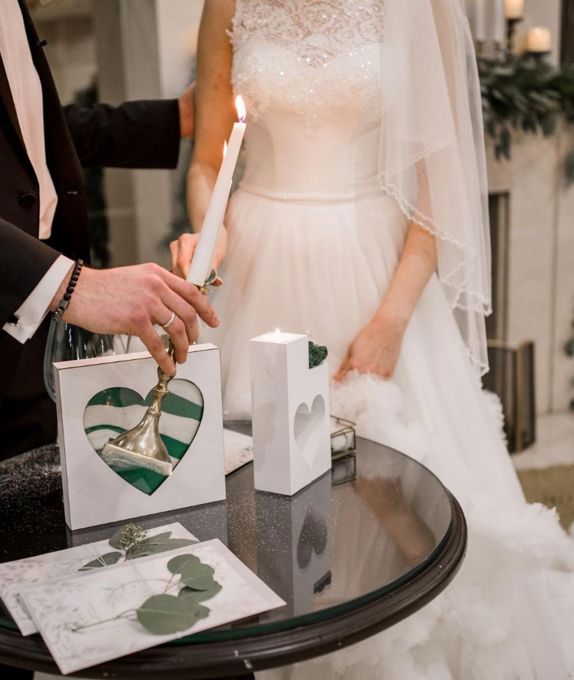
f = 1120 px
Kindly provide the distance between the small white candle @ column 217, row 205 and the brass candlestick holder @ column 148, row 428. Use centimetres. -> ~22.1 cm
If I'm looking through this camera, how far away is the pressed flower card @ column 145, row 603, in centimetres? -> ~95.6 cm
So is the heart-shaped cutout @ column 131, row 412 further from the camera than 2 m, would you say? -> No
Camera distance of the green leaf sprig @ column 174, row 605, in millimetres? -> ~960 mm
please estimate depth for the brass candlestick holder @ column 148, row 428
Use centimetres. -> ~107.2 cm
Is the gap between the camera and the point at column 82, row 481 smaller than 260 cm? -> Yes
